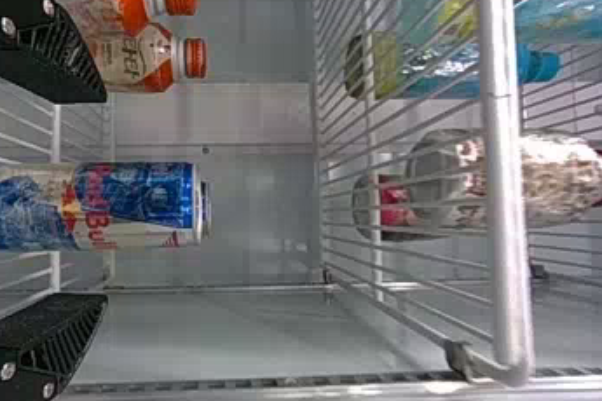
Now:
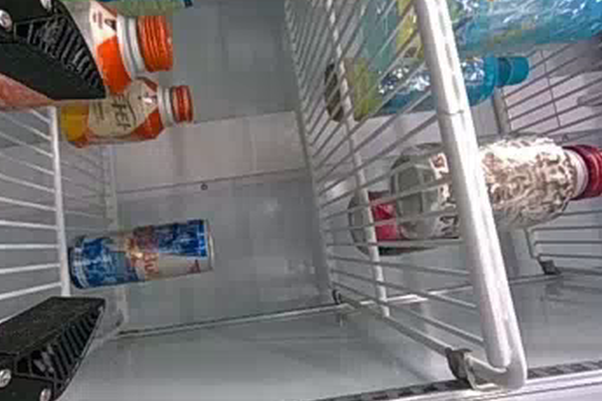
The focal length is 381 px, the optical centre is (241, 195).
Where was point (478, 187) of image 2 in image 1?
[514, 177]
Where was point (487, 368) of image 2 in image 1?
[488, 364]
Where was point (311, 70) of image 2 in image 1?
[333, 40]
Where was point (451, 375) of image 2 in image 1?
[445, 366]
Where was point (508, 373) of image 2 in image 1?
[512, 371]
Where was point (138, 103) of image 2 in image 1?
[150, 51]
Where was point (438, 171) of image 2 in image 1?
[464, 159]
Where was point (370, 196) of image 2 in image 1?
[380, 178]
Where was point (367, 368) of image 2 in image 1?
[358, 350]
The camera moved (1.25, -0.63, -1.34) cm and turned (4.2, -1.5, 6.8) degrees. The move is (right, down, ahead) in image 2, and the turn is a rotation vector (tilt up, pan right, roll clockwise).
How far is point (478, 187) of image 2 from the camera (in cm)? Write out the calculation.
In image 1: (514, 177)
Lens distortion: small
Corrected for the turn = (514, 177) rotated by (-4.2, 1.5, -6.8) degrees = (526, 172)
Shift in x = 526 - 478 = 48 px
Pixels from centre = 526 - 241 = 285 px
Depth = (focal length × move right - pixels from centre × move ahead) / shift = (381 × 1.25 - 285 × (-1.34)) / 48 = (476.25 - (-381.9)) / 48 = 858.15 / 48 = 17.9 cm
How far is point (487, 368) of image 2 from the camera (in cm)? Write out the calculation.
In image 1: (488, 364)
Lens distortion: small
Corrected for the turn = (488, 364) rotated by (-4.2, 1.5, -6.8) degrees = (532, 369)
Shift in x = 532 - 487 = 45 px
Pixels from centre = 532 - 241 = 291 px
Depth = (focal length × move right - pixels from centre × move ahead) / shift = (381 × 1.25 - 291 × (-1.34)) / 45 = (476.25 - (-389.94)) / 45 = 866.19 / 45 = 19.2 cm
